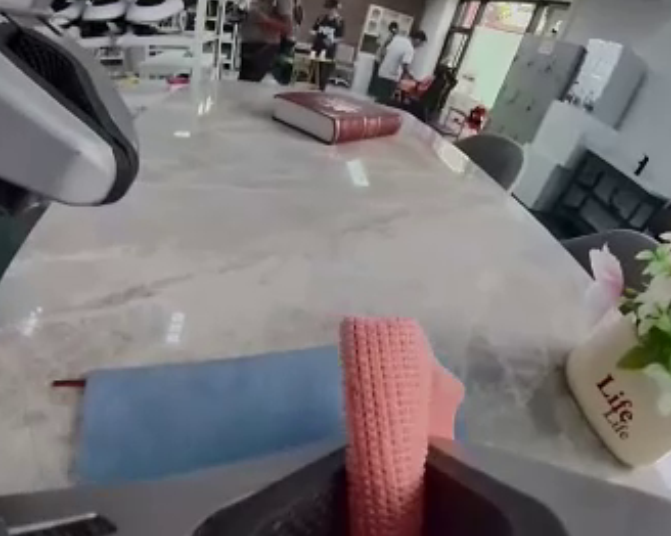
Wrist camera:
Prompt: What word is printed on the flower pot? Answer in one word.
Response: Life

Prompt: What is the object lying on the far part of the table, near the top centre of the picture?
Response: It is a thick book with a dark red cover.

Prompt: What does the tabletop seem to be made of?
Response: Polished marble or similar stone

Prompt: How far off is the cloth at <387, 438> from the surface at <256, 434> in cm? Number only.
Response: 11

